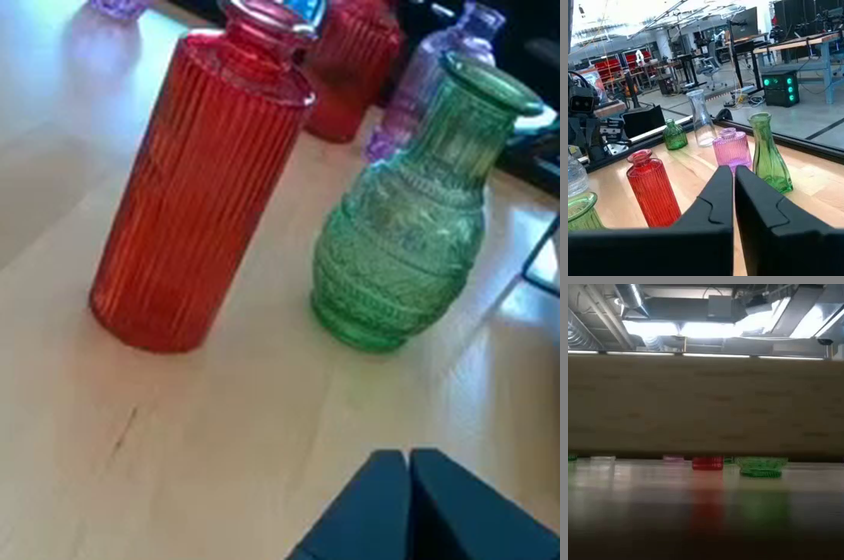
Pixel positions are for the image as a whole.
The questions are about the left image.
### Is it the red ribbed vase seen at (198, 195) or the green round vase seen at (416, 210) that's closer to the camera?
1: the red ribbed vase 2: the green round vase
1: the red ribbed vase

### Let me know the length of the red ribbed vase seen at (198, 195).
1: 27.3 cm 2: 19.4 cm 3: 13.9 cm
3: 13.9 cm

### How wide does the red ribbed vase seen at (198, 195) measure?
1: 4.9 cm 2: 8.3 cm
1: 4.9 cm

